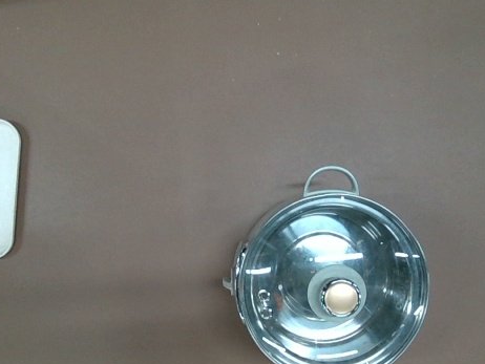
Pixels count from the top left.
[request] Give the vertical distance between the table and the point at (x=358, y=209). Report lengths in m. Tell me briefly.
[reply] The point at (x=358, y=209) is 0.114 meters above the table.
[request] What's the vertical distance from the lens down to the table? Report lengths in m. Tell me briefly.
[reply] The camera is 0.639 meters above the table.
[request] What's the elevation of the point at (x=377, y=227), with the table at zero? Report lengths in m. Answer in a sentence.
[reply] Relative to the table, the height of the point at (x=377, y=227) is 0.089 meters.
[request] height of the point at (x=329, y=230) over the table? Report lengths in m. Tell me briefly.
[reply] The point at (x=329, y=230) is 0.044 meters above the table.
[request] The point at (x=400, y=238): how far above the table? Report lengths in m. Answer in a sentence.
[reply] Relative to the table, the height of the point at (x=400, y=238) is 0.104 meters.
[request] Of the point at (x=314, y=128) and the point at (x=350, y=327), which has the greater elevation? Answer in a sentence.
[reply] Of the point at (x=314, y=128) and the point at (x=350, y=327), the point at (x=350, y=327) is higher.
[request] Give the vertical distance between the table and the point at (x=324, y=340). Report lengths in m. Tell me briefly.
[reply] The point at (x=324, y=340) is 0.062 meters above the table.
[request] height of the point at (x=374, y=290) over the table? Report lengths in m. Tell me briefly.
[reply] The point at (x=374, y=290) is 0.052 meters above the table.
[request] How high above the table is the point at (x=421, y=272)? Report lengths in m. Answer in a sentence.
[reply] Relative to the table, the height of the point at (x=421, y=272) is 0.107 meters.
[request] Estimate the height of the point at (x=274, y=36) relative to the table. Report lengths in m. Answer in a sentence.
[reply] Measured up from the table, the point at (x=274, y=36) is at 0.000 meters.
